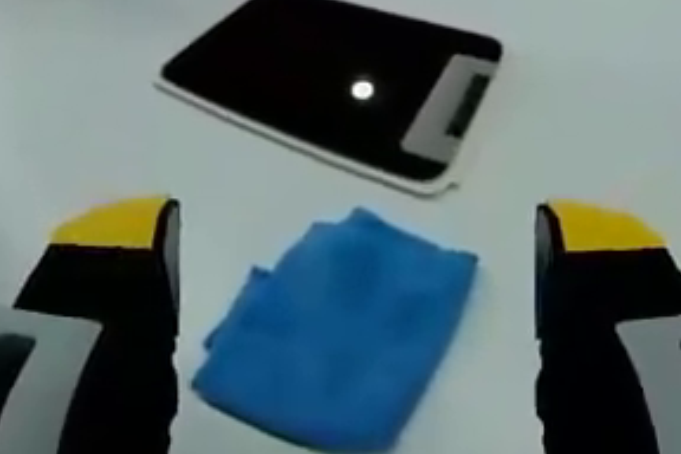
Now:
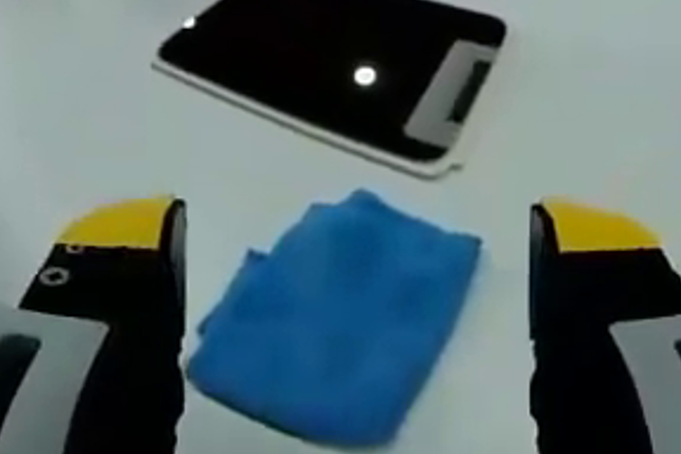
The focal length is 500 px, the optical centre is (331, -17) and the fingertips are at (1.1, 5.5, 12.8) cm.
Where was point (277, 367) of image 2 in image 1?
[281, 381]
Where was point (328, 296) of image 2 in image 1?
[329, 312]
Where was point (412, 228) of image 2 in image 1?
[410, 246]
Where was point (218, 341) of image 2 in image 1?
[224, 355]
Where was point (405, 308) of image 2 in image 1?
[403, 325]
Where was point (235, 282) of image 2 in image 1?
[239, 299]
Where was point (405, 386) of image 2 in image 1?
[404, 399]
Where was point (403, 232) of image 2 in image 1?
[401, 251]
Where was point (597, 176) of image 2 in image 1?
[597, 184]
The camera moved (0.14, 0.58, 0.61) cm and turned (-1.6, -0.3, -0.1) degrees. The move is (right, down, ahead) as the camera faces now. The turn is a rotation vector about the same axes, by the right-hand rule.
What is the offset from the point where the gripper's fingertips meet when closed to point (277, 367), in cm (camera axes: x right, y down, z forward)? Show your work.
Match in image 1: (281, 381)
Lens distortion: too large to triangulate
Depth by eye ≈ 15.9 cm
Right of the camera ≈ -2.2 cm
Down from the camera ≈ 15.7 cm
From the fingertips = (right, down, depth) − fingertips = (-2.2, 15.7, 15.9) − (1.1, 5.5, 12.8) = (-3.3, 10.2, 3.1) cm
If I closed now, would that point be between the fingertips? no
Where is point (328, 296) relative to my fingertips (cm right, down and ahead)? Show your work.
Match in image 1: (329, 312)
Lens distortion: too large to triangulate
Depth by eye ≈ 18.9 cm
Right of the camera ≈ -0.1 cm
Down from the camera ≈ 13.7 cm
From the fingertips = (right, down, depth) − fingertips = (-0.1, 13.7, 18.9) − (1.1, 5.5, 12.8) = (-1.2, 8.2, 6.1) cm
If I closed now, would that point be between the fingertips? no
